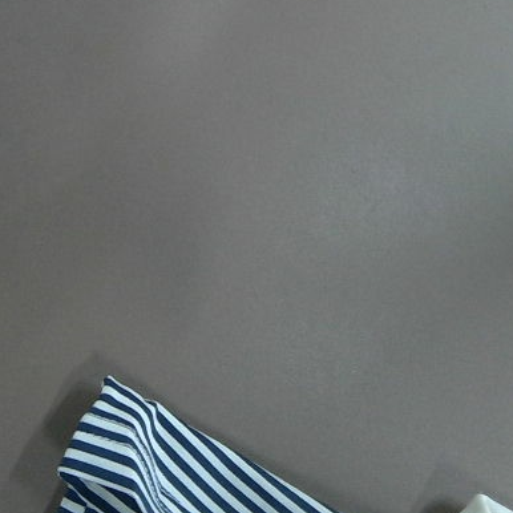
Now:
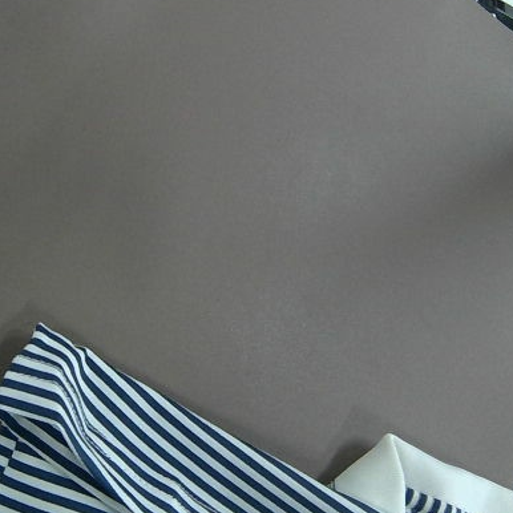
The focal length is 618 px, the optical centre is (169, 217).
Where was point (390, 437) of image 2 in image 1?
[482, 499]
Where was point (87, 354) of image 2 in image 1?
[158, 409]
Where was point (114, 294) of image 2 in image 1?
[184, 342]
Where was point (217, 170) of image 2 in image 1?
[289, 206]
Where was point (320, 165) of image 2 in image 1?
[397, 198]
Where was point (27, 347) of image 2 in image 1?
[96, 404]
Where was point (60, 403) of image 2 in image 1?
[134, 468]
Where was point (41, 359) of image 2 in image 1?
[112, 418]
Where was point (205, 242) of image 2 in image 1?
[278, 284]
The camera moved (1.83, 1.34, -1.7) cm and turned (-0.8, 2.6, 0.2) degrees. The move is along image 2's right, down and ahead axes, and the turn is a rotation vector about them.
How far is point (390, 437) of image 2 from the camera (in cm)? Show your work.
Match in image 1: (482, 499)
Lens distortion: small
Without the rotation = (482, 499) rotated by (0.8, -2.6, -0.2) degrees = (447, 482)
Disparity in x = 447 - 390 = 57 px
Pixels from centre = 447 - 169 = 278 px
Depth = (focal length · move right - pixels from centre · move ahead) / disparity = (618 · 1.83 - 278 · (-1.7)) / 57 = (1130.94 - (-472.6)) / 57 = 1603.54 / 57 = 28.1 cm
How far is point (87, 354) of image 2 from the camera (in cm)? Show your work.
Match in image 1: (158, 409)
Lens distortion: small
Without the rotation = (158, 409) rotated by (0.8, -2.6, -0.2) degrees = (131, 400)
Disparity in y = 400 - 354 = 46 px
Pixels from centre = 400 - 217 = 183 px
Depth = (focal length · move down - pixels from centre · move ahead) / disparity = (618 · 1.34 - 183 · (-1.7)) / 46 = (828.12 - (-311.1)) / 46 = 1139.22 / 46 = 24.8 cm
